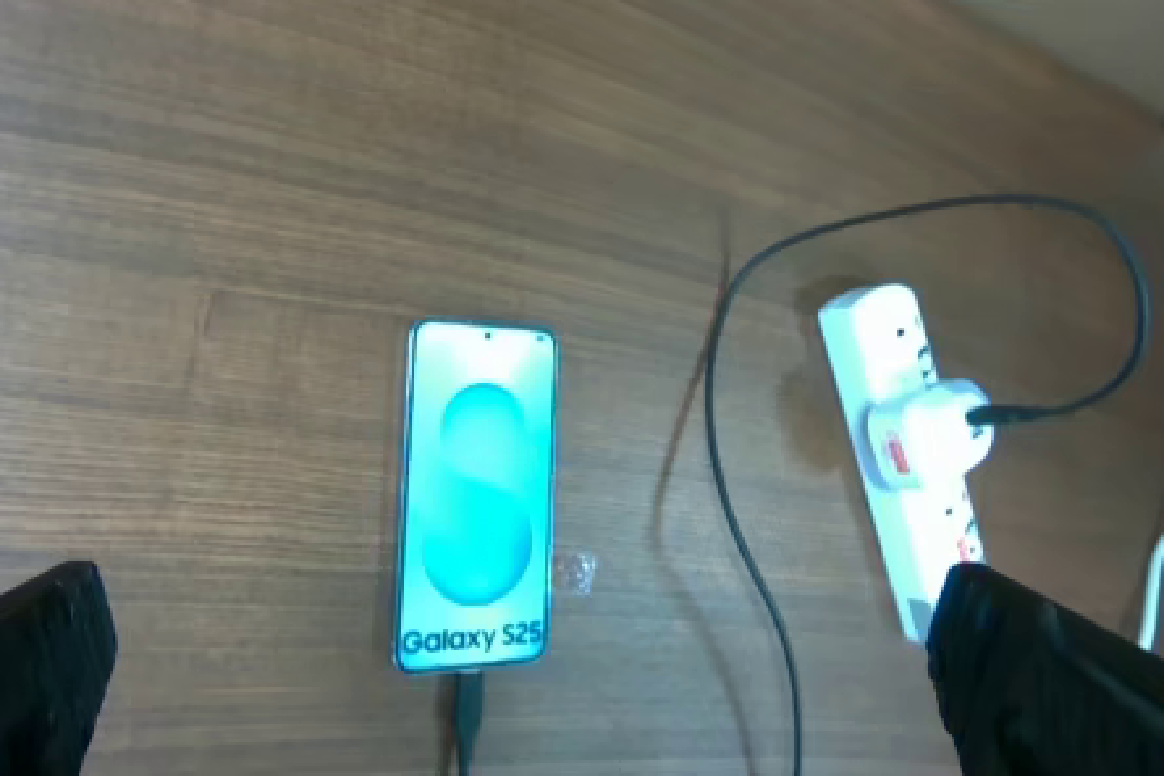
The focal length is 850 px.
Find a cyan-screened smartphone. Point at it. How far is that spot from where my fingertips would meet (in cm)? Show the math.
Where the fingertips would meet: pixel (522, 607), depth ≈ 9.5 cm
Cyan-screened smartphone: pixel (473, 591), depth ≈ 36.0 cm
Ahead = object depth - fingertip depth = 36.0 - 9.5 = 26.5 cm
Right of the fingertips ≈ -2.4 cm
Down from the fingertips ≈ 8.7 cm
Distance = sqrt(ahead^2 + right^2 + down^2) = sqrt(26.5^2 + (-2.4)^2 + 8.7^2) = 28.0 cm
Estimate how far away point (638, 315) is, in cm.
42.6
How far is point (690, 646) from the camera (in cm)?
42.1
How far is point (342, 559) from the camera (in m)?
0.344
